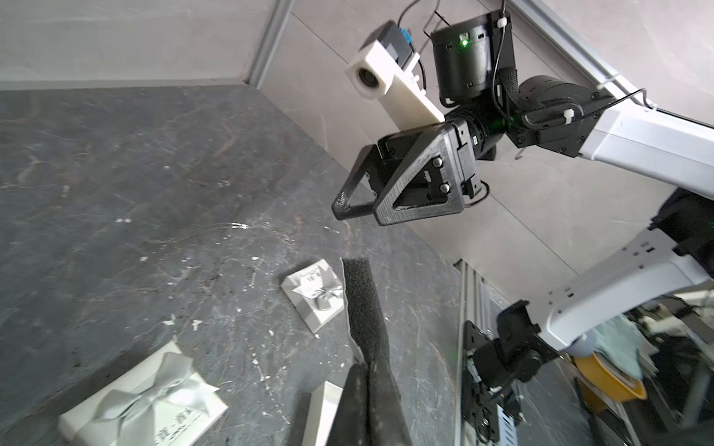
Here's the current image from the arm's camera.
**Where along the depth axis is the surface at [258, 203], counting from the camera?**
47.9cm.

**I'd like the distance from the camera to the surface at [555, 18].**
51.2cm.

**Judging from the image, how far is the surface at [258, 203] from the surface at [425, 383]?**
37.4cm.

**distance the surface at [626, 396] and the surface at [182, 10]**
125.8cm.

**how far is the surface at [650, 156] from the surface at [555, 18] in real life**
40.0cm.

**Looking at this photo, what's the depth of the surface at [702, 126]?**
25.1cm.

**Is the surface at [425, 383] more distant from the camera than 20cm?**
Yep.

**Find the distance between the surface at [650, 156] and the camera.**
26.1cm.

